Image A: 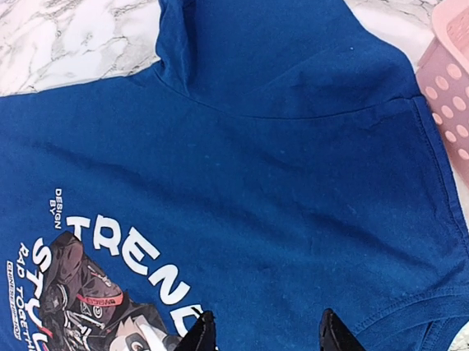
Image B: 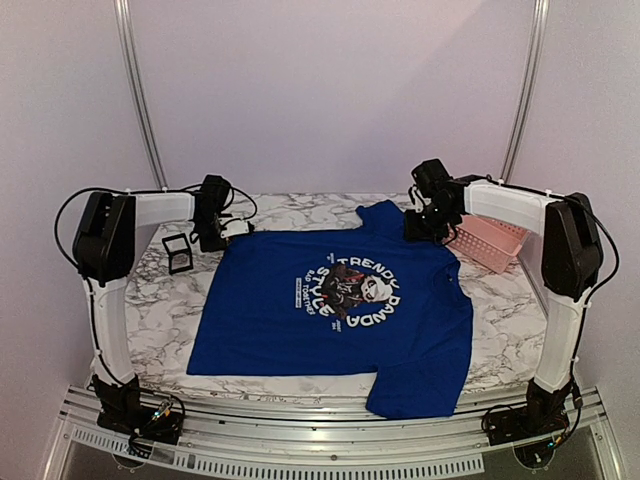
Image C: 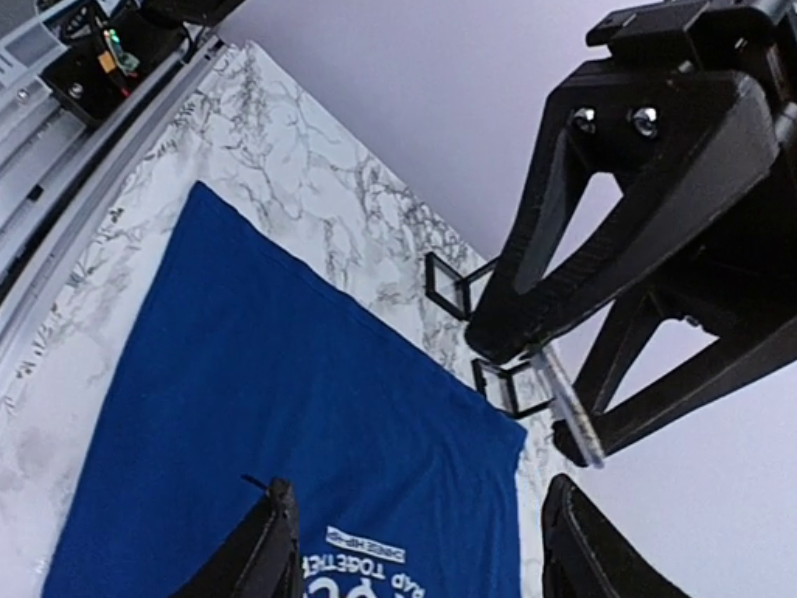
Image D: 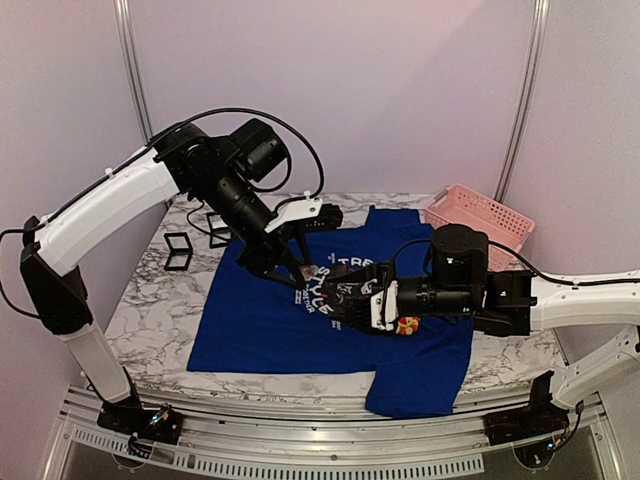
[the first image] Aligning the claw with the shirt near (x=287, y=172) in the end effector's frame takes 0.015 m right and 0.016 m up.
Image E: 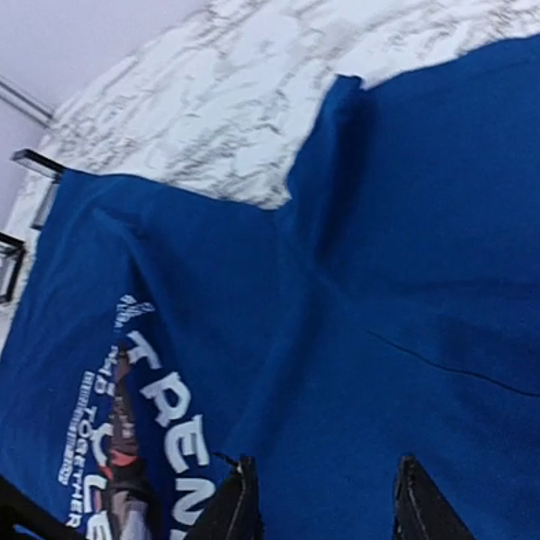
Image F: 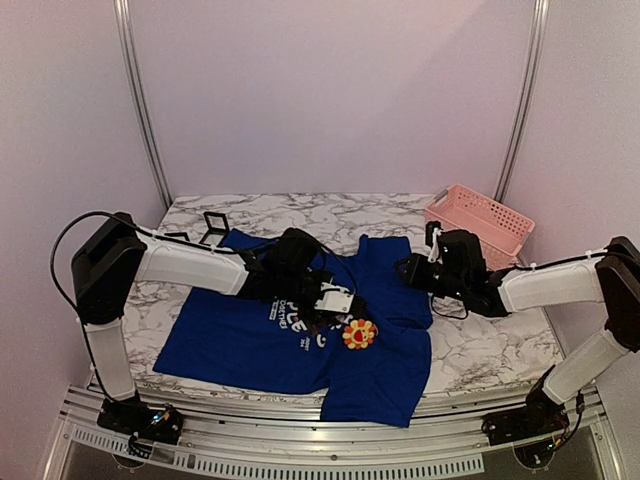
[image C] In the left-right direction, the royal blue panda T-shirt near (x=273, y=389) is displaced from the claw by 0.105 m left.
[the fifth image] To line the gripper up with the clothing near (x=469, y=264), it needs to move 0.062 m right.
